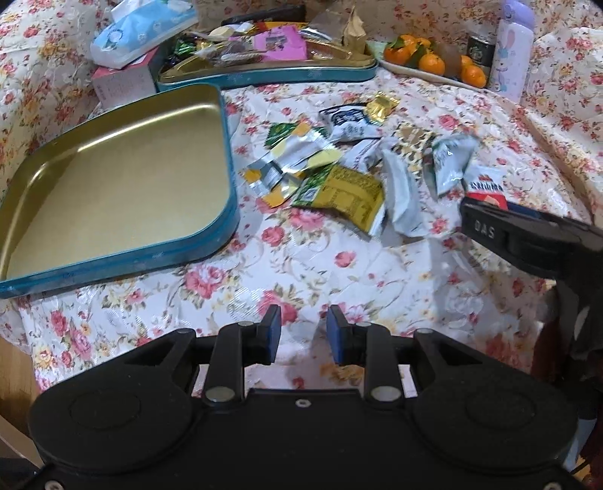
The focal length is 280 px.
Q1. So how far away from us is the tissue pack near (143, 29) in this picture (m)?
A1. 0.242 m

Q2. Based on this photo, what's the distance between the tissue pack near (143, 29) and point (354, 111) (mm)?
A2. 306 mm

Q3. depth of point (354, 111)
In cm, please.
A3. 24.9 cm

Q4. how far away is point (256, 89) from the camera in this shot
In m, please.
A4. 0.307 m

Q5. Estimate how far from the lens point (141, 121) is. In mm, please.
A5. 272 mm

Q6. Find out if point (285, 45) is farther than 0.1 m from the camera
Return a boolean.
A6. true

